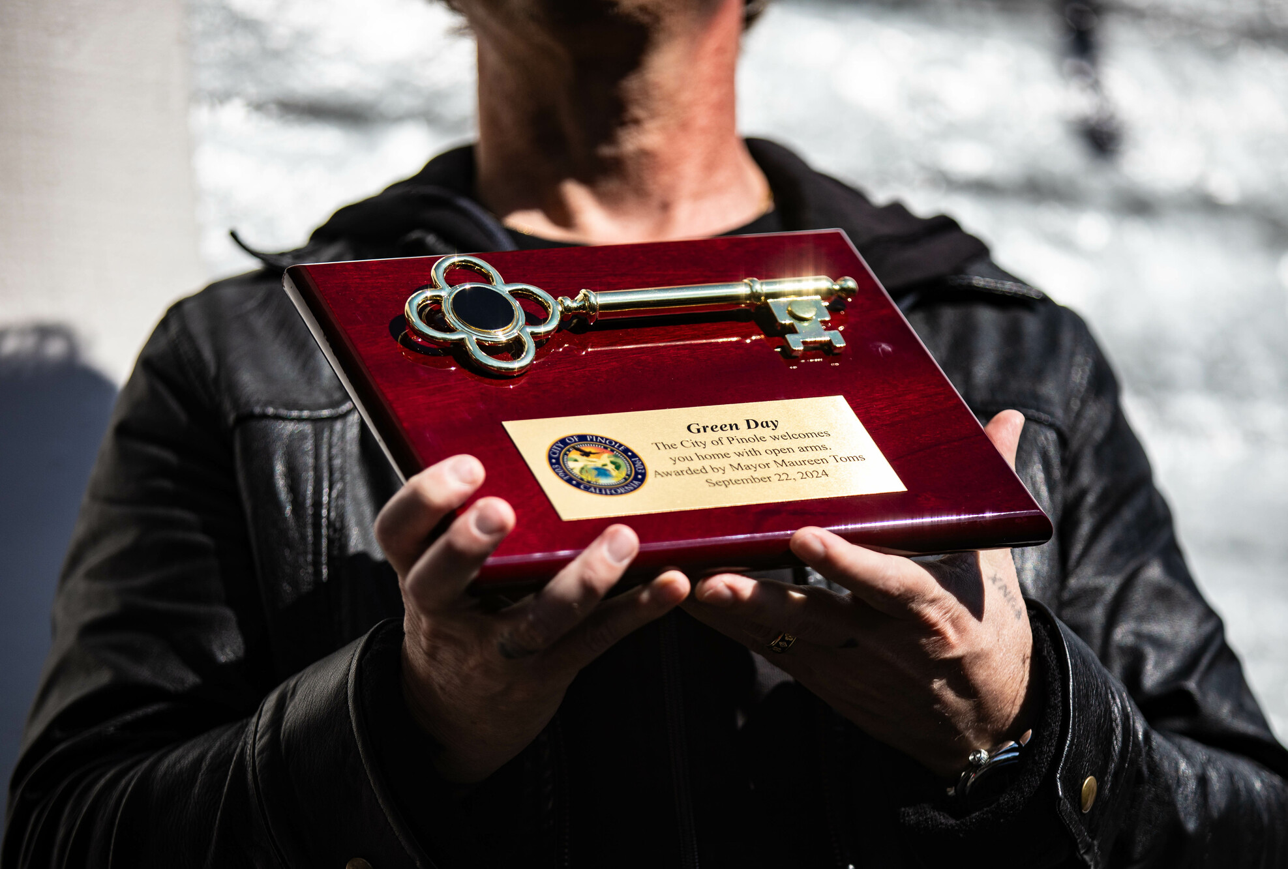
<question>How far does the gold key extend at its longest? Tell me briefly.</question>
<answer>Maybe 20.0 centimetres.</answer>
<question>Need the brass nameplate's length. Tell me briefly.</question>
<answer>14.2 centimetres.</answer>
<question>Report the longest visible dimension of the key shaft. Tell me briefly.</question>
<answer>It's about 13.3 centimetres long.</answer>
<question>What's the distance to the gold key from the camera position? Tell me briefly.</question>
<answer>Close to 72.9 centimetres.</answer>
